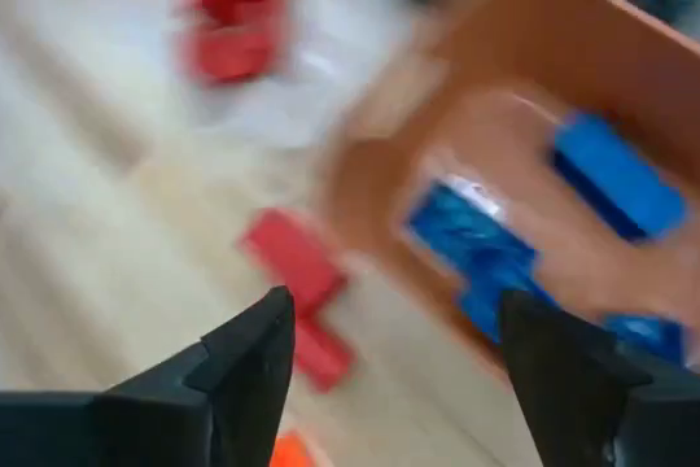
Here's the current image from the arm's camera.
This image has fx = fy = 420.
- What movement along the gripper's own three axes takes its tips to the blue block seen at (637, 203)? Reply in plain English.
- 11.4 cm to the right, 0.6 cm up and 8.1 cm forward, relative to the hand.
